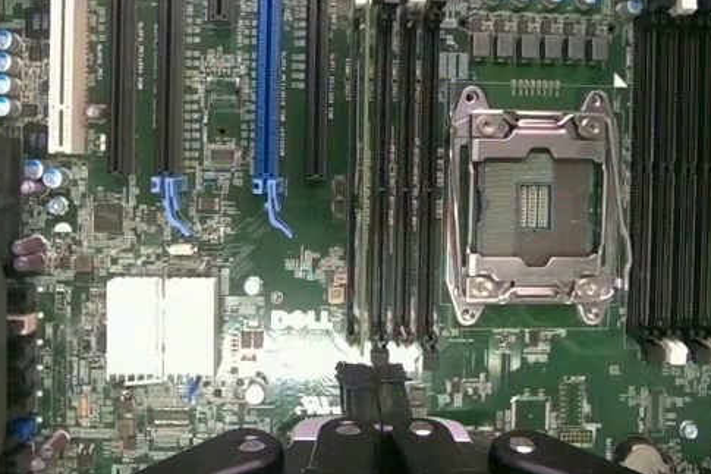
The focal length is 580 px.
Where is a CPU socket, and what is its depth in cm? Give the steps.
Pixel: (534, 198)
Edge pixels: (538, 112), (538, 304)
Apparent size = 304 − 112 = 192 px
Physical size ≈ 8.3 cm
Distance = focal length × physical size / apparent size = 580 × 8.3 / 192 = 25.1 cm
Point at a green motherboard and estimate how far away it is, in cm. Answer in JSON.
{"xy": [245, 250], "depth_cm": 24.8}
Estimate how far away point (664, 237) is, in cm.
25.3
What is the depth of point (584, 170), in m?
0.25
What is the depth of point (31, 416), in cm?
24.4
